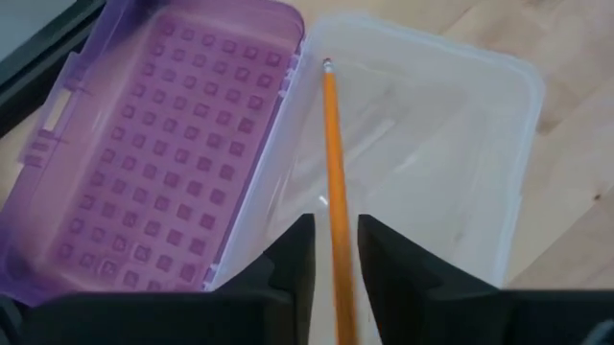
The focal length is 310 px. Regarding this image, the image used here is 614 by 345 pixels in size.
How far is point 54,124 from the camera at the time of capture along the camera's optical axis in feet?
0.649

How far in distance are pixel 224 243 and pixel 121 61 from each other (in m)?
0.147

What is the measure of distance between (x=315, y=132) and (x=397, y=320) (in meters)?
0.145

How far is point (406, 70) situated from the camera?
20.7 cm

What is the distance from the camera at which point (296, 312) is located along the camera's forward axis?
64mm

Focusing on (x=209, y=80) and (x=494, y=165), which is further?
(x=209, y=80)

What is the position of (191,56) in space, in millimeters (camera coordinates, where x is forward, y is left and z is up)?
(219, 84, 85)

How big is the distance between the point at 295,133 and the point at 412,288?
0.500 feet

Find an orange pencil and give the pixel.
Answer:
[334, 182]

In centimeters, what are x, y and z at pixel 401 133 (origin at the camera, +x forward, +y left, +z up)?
(19.9, -5.9, 2.7)

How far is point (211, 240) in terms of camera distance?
0.635 ft

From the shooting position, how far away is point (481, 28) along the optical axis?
0.209 metres

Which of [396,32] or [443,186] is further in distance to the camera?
[396,32]

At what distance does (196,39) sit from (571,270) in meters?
0.281

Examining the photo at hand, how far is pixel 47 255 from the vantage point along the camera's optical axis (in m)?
0.197

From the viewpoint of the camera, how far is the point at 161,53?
22.1cm

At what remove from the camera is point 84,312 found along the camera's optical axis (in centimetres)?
3.6
